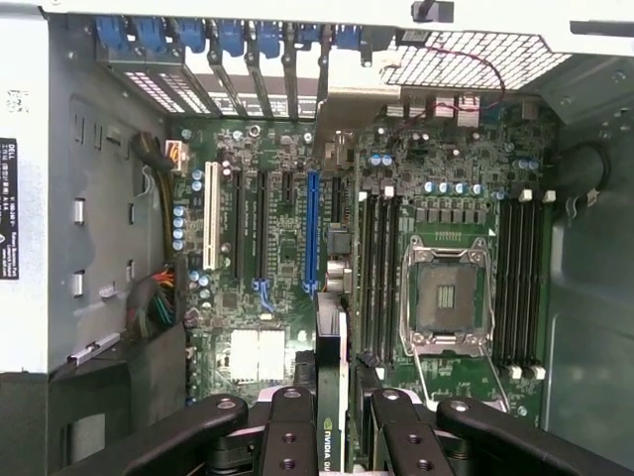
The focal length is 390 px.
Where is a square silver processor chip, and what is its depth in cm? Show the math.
Pixel: (446, 287)
Endpoints: (445, 332), (448, 264)
Apparent size = √((448 - 445)² + (332 - 264)²) = 68 px
Actual size ≈ 5.7 cm
Depth = focal length · actual size / apparent size = 390 · 5.7 / 68 = 32.7 cm
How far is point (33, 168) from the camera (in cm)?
17.6
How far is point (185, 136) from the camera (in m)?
0.320
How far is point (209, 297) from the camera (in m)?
0.325
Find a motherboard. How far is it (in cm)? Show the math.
Pixel: (421, 233)
Endpoints: (186, 287), (545, 269)
Apparent size = √((545 - 186)² + (287 - 269)²) = 359 px
Actual size ≈ 30.3 cm
Depth = focal length · actual size / apparent size = 390 · 30.3 / 359 = 32.9 cm
